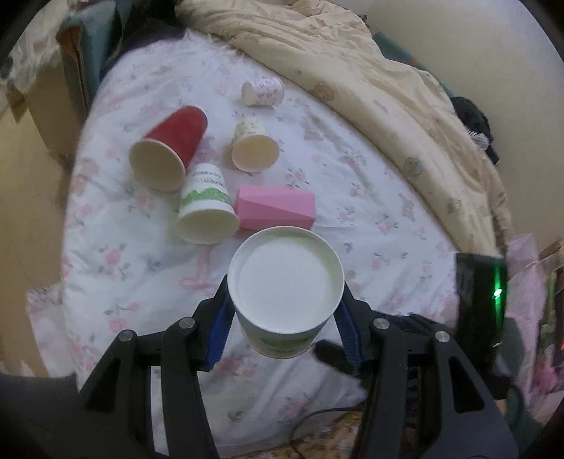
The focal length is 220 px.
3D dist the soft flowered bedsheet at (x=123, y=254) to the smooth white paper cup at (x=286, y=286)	230 mm
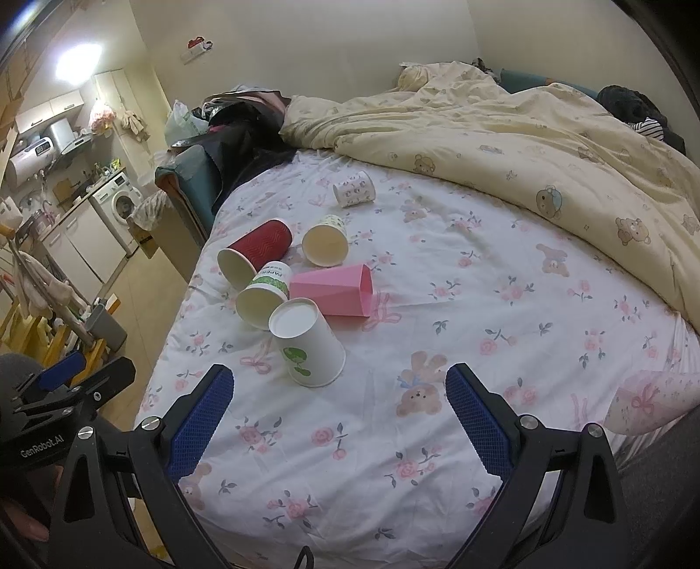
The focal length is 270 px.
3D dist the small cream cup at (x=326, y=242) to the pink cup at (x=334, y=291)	116 mm
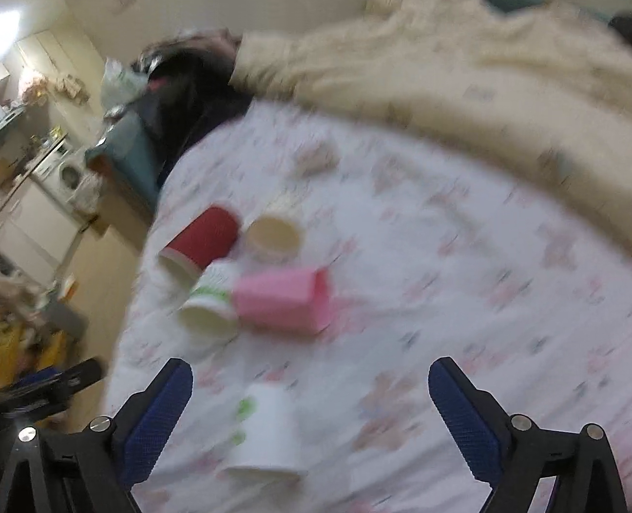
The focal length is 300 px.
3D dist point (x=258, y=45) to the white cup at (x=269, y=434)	1283 mm
